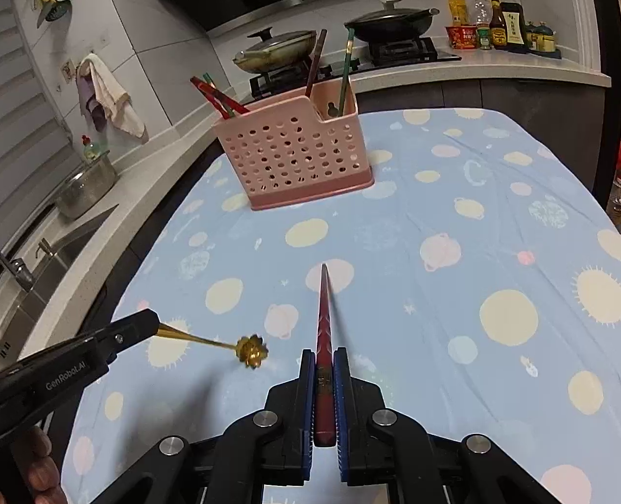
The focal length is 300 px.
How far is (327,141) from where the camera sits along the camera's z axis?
14.29 inches

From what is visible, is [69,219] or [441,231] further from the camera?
[69,219]

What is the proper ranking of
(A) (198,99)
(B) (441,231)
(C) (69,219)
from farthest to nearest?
(A) (198,99), (C) (69,219), (B) (441,231)

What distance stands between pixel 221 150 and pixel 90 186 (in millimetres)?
440

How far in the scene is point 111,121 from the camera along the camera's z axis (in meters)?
0.795

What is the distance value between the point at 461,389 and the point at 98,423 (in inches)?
14.61

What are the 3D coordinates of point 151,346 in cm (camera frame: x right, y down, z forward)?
(-18.8, 10.5, 30.7)

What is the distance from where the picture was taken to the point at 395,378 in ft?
0.657

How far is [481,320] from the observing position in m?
0.209

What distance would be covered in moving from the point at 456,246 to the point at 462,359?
0.121 m

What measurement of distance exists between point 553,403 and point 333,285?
8.66 inches

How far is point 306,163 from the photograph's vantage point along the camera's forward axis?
0.386 metres

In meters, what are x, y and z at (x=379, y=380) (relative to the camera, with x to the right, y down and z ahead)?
(0.050, 0.094, 0.204)

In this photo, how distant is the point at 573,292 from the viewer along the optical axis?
7.50 inches

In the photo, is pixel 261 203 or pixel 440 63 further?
pixel 440 63

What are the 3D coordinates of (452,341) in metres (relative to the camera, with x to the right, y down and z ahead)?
(0.108, 0.067, 0.206)

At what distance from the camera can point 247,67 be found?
924mm

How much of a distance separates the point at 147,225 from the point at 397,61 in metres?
0.850

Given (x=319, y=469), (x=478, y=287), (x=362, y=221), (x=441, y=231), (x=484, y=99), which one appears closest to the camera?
(x=319, y=469)

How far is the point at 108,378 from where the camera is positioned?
0.947 feet

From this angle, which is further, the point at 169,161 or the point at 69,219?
the point at 69,219

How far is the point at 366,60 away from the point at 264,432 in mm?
1225

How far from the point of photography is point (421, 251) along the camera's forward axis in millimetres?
283
